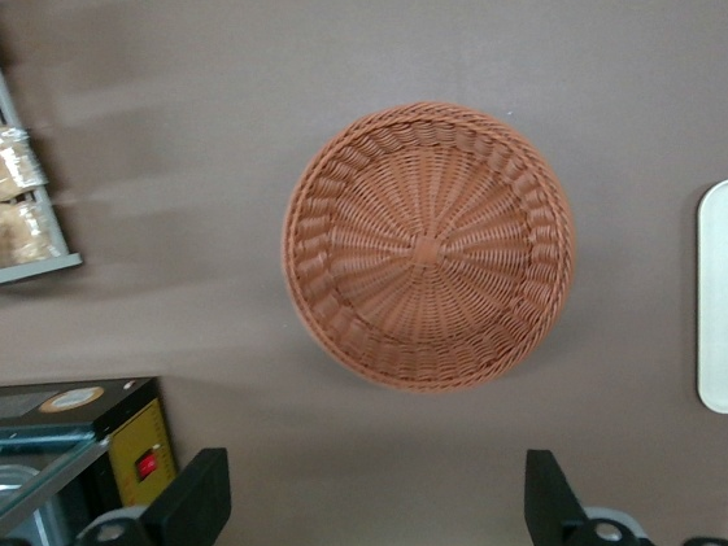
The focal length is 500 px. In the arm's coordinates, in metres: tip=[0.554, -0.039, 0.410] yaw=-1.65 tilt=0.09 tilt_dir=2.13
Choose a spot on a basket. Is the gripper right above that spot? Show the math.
Basket: pixel (428, 240)
Going straight down, the gripper lands at: (430, 265)
Error right in the picture ≈ -0.002 m
Error up in the picture ≈ 0.027 m
Picture right, in the arm's axes = (cos(yaw), sin(yaw)) = (cos(-1.65), sin(-1.65)) = (-0.079, -0.997)
Picture up, in the arm's axes = (-sin(yaw), cos(yaw)) = (0.997, -0.079)
Move = error right × picture right + error up × picture up = -0.002 × (-0.079, -0.997) + 0.027 × (0.997, -0.079) = (0.027, 0.000) m
Goal = tip + move = (0.554, -0.039) + (0.027, 0.000) = (0.581, -0.039) m
Length of the move = √(0.027² + 0.000²) = 0.027 m
Lined up (within 0.02 m)? 0.027 ≥ 0.02, so no
